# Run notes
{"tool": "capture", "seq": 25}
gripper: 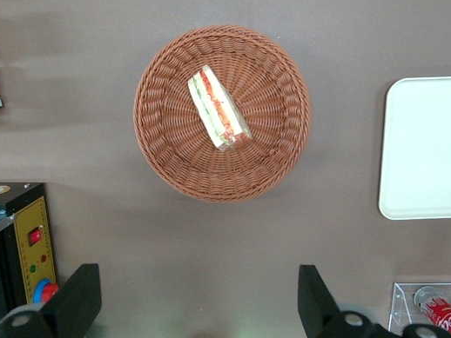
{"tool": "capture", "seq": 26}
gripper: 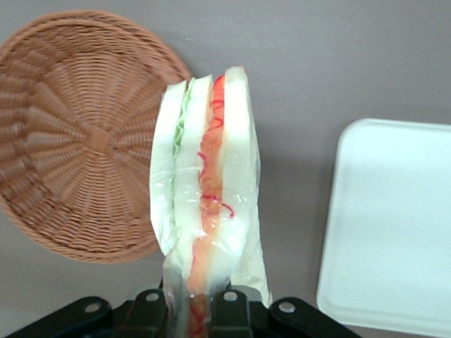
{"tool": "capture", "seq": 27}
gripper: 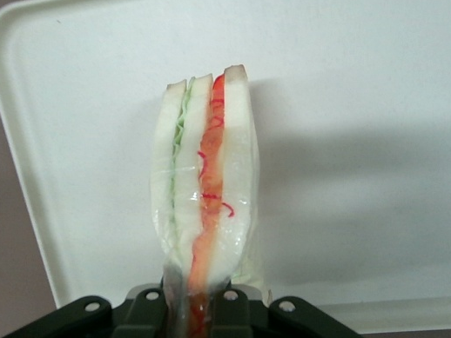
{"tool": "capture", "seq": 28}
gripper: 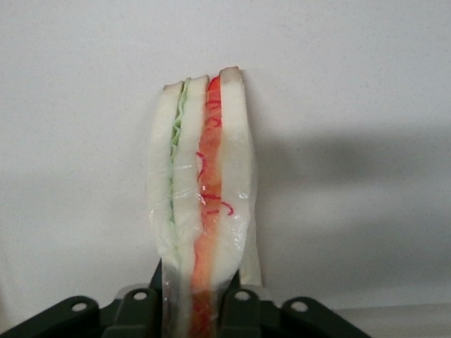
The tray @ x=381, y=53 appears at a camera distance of 7.3 in.
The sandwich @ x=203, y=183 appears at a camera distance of 5.5 in.
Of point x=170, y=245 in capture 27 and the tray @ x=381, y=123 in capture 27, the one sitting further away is the tray @ x=381, y=123 in capture 27.
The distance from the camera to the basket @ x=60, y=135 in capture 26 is 16.9 in.
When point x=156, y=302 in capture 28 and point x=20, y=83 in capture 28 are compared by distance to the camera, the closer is point x=156, y=302 in capture 28.
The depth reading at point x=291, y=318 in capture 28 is 4.1 in.
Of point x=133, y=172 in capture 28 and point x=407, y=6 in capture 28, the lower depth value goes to point x=407, y=6 in capture 28.
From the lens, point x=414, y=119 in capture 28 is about 7.5 in away.
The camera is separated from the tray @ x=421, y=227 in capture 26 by 16.2 in.
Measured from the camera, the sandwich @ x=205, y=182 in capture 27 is 5.6 in away.
